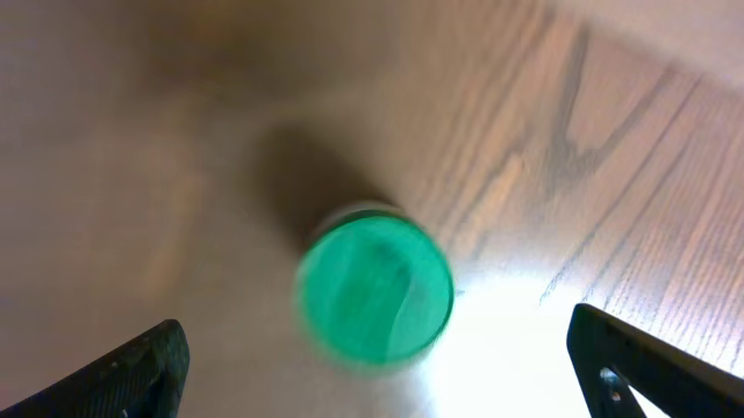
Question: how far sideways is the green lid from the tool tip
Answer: Probably 0.3 centimetres to the right.

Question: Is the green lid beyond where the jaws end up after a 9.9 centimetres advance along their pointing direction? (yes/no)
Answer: No

